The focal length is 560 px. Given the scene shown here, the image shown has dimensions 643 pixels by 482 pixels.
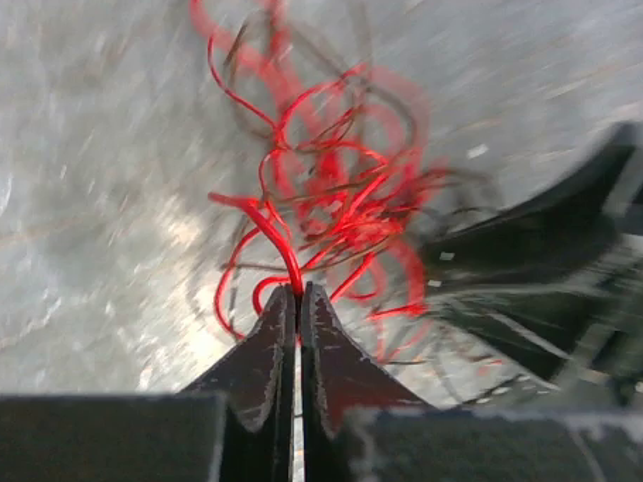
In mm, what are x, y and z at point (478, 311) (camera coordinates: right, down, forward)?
(76, 34, 270)

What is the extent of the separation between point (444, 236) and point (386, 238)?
0.033m

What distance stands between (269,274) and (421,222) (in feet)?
0.322

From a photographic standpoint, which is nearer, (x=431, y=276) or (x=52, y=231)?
(x=52, y=231)

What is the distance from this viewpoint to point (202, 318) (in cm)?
25.5

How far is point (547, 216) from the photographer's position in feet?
0.872

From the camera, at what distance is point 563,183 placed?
10.50 inches

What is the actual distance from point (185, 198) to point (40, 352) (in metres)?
0.087

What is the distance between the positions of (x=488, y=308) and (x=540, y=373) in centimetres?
4.0

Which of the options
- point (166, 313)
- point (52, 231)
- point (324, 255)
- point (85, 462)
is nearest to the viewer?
point (85, 462)

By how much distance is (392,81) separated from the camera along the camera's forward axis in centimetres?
29.9

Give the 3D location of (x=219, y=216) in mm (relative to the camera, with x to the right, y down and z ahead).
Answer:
(-47, -11, 255)

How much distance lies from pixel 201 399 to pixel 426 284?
0.962ft

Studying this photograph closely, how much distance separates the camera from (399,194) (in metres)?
0.306

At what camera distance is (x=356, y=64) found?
28.6 cm

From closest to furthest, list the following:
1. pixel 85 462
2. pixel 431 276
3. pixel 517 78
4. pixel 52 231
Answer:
pixel 85 462
pixel 52 231
pixel 431 276
pixel 517 78

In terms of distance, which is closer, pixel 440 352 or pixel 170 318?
pixel 170 318

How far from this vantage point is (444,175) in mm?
322

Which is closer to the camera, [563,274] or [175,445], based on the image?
[175,445]

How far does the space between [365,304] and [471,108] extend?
134mm

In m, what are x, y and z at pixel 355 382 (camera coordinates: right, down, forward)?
(0.005, 0.021, 0.084)

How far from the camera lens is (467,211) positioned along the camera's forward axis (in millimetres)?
333

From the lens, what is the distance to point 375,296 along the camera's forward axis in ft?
0.994
